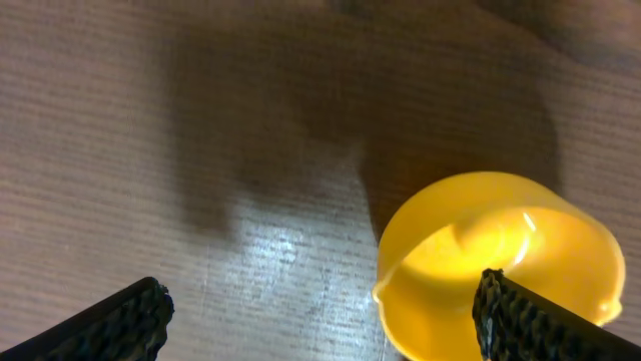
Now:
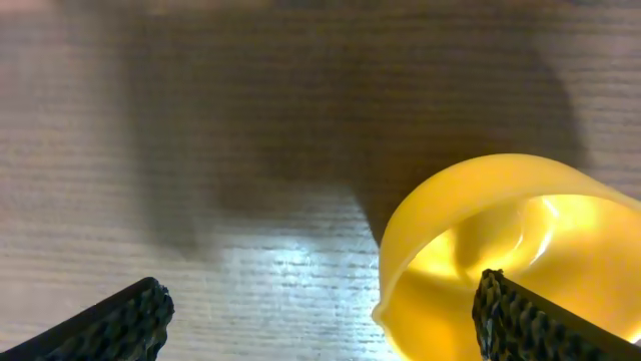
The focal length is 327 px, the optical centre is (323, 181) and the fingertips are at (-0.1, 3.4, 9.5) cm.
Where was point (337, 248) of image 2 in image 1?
[337, 234]
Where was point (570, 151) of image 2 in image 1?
[551, 181]
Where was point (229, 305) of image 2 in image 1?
[226, 273]
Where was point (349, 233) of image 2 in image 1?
[352, 222]
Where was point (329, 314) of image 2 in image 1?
[317, 295]
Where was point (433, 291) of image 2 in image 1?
[418, 286]
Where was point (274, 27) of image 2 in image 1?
[325, 28]
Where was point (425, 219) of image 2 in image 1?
[427, 217]
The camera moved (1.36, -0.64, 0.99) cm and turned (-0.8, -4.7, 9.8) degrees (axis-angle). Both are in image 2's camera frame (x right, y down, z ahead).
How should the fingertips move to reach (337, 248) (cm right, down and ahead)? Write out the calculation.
Match in image 1: (337, 234)
Lens distortion: small
With the camera's turn undone = (337, 234) rotated by (0.8, 4.7, -9.8) degrees = (372, 224)
Parallax in x = 372 - 337 = 35 px
Pixels from centre = 372 - 323 = 49 px
Depth = (focal length * move right - pixels from centre * move ahead) / parallax = (327 * 1.36 - 49 * 0.99) / 35 = (444.72 - 48.51) / 35 = 396.21 / 35 = 11.3 cm
Right of the camera = (x - centre x) * depth / focal length = (337 - 323) * 11.3 / 327 = 0.5 cm
Down from the camera = (y - centre y) * depth / focal length = (248 - 181) * 11.3 / 327 = 2.3 cm
Offset = (right, down, depth) - fingertips = (0.5, 2.3, 11.3) - (-0.1, 3.4, 9.5) = (0.6, -1.1, 1.8) cm
Between the fingers? no
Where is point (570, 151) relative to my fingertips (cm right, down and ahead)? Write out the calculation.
Match in image 1: (551, 181)
Lens distortion: small
With the camera's turn undone = (551, 181) rotated by (0.8, 4.7, -9.8) degrees = (589, 133)
Parallax in x = 589 - 570 = 19 px
Pixels from centre = 589 - 323 = 266 px
Depth = (focal length * move right - pixels from centre * move ahead) / parallax = (327 * 1.36 - 266 * 0.99) / 19 = (444.72 - 263.34) / 19 = 181.38 / 19 = 9.5 cm
Right of the camera = (x - centre x) * depth / focal length = (570 - 323) * 9.5 / 327 = 7.2 cm
Down from the camera = (y - centre y) * depth / focal length = (151 - 181) * 9.5 / 327 = -0.9 cm
Offset = (right, down, depth) - fingertips = (7.2, -0.9, 9.5) - (-0.1, 3.4, 9.5) = (7.3, -4.3, 0.0) cm
Between the fingers? no
